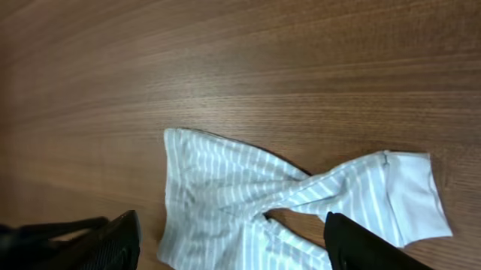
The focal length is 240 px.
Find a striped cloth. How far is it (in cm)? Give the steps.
Position in the image: (231, 182)
Endpoints: (166, 198), (443, 215)
Size in the image = √((443 - 166)² + (215 - 198)²) = 278 px
Actual size ≈ 29.2 cm
Distance from the camera = focal length · actual size / size in the image = 240 · 29.2 / 278 = 25.2 cm
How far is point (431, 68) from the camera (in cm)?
18.8
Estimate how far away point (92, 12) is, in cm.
39.9
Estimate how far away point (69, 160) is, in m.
0.447
